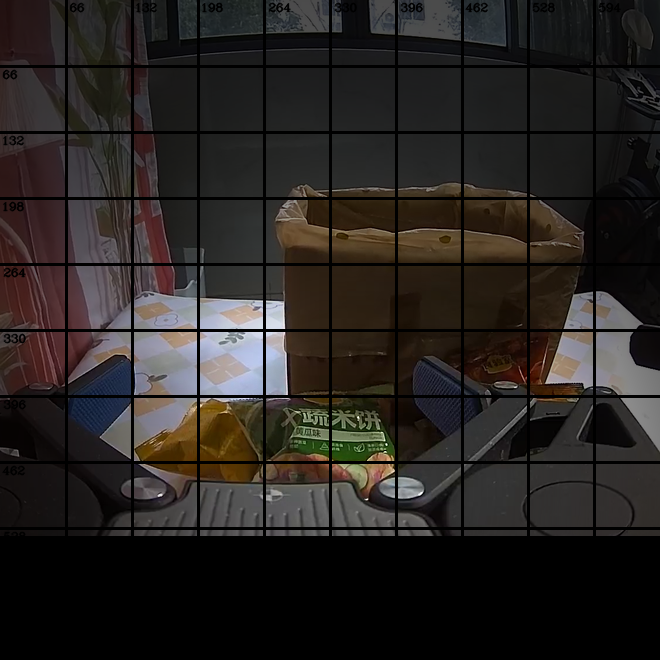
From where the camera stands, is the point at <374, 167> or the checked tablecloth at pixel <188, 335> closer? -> the checked tablecloth at pixel <188, 335>
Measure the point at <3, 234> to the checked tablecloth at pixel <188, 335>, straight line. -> about 31.3 centimeters
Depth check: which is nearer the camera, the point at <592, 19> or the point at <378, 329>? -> the point at <378, 329>
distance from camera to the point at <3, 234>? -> about 40.5 centimeters
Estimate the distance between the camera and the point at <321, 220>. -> about 55.8 centimeters
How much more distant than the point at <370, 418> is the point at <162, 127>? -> about 114.6 centimeters
